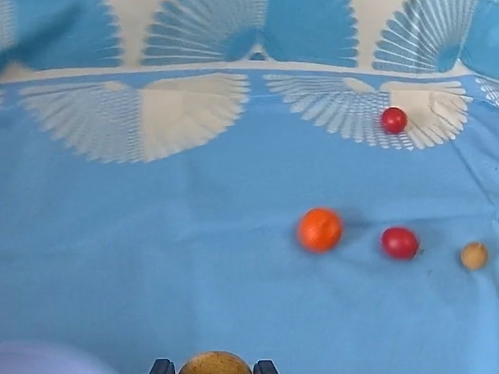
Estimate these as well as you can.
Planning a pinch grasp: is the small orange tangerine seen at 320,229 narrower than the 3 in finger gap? Yes
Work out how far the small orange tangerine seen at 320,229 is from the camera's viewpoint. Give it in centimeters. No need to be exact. 39 cm
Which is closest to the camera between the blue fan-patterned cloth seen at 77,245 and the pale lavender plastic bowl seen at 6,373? The pale lavender plastic bowl
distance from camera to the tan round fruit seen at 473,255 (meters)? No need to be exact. 0.39 m
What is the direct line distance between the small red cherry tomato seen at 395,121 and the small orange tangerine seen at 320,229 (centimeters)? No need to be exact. 20 cm
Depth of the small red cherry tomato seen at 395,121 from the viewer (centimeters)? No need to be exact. 49 cm
